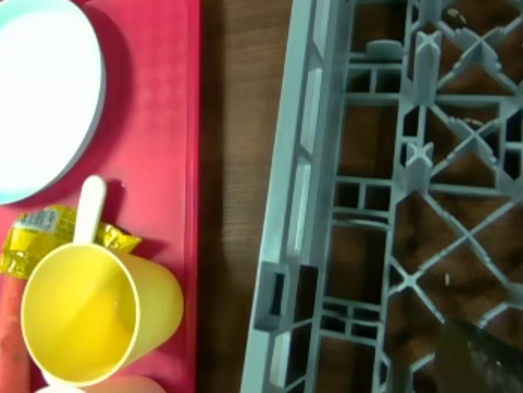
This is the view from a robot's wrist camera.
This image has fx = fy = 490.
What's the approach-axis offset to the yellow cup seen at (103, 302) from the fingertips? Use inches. about 7.4 in
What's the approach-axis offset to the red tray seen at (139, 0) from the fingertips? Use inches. about 13.4 in
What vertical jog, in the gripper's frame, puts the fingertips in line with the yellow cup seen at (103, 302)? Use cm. down: 15.4 cm
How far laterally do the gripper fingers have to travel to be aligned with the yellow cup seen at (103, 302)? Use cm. left: 6.9 cm
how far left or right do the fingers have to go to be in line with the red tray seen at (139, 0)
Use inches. left: 2.1 in
